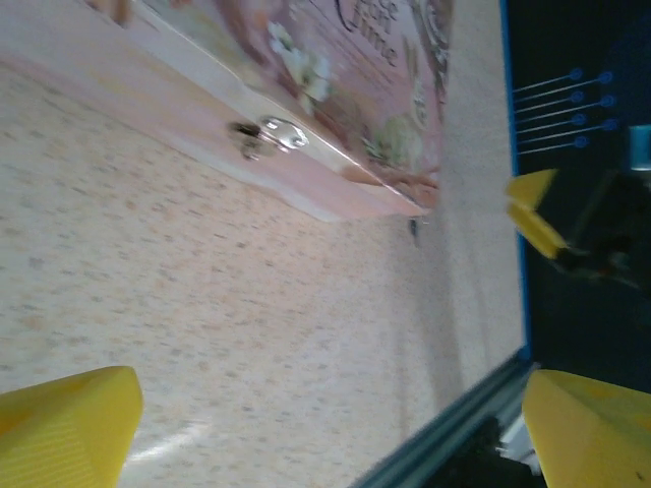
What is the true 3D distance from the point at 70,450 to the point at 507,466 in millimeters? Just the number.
463
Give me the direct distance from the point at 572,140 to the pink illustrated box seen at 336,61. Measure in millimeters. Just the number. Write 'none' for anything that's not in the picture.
611
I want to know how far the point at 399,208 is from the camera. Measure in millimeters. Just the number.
238
